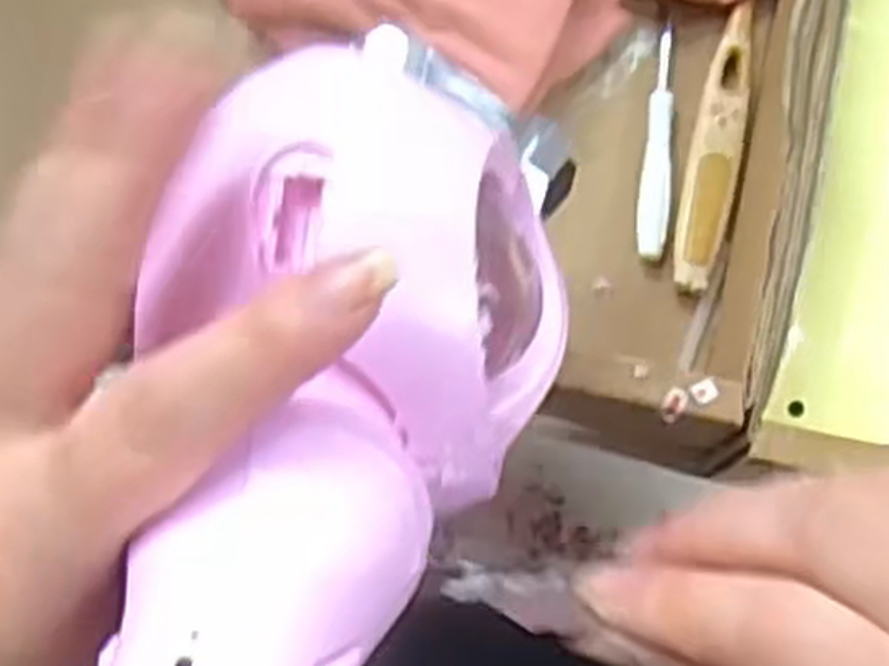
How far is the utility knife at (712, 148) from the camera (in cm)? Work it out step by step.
Opposite edges: (743, 1), (689, 294)
Actual size parallel to the image plane ~ 9.0 cm
Size in the image = sqrt((743 - 689)**2 + (294 - 1)**2) = 298 px
Focal length ~ 1240 px
Depth = focal length * actual size / size in the image = 1240 * 9.0 / 298 = 37.4 cm
